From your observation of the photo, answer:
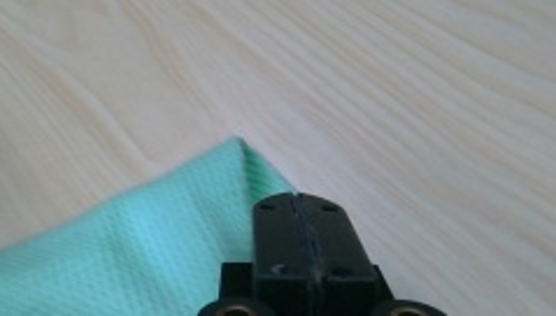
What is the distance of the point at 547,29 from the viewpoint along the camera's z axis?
0.20 m

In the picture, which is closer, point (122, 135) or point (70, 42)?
point (122, 135)

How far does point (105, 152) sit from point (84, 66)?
0.05 meters

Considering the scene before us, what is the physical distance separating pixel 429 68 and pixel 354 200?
0.07m

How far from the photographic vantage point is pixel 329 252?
0.256 ft

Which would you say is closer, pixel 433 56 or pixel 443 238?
pixel 443 238

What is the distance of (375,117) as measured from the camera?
18.3cm

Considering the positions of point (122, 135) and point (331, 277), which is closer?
point (331, 277)

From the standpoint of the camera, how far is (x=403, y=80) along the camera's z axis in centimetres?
19.3

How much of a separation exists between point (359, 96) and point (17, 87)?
0.14 meters

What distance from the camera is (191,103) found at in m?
0.19

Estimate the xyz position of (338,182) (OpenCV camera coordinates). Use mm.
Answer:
(20, 8, 168)

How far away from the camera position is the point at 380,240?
0.15 m

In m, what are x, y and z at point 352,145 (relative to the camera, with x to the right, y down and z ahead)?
(0.025, -0.004, 0.176)

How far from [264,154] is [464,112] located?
72mm

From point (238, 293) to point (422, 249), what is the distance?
9.0 cm

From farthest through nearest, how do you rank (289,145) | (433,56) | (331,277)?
(433,56), (289,145), (331,277)

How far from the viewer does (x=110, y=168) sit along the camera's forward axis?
0.17 metres

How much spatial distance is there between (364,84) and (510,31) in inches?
2.50

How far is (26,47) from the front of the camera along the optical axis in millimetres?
212

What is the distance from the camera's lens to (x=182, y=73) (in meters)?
0.20

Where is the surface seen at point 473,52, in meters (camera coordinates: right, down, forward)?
(0.073, -0.040, 0.200)

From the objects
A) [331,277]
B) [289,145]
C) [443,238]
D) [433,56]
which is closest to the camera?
[331,277]
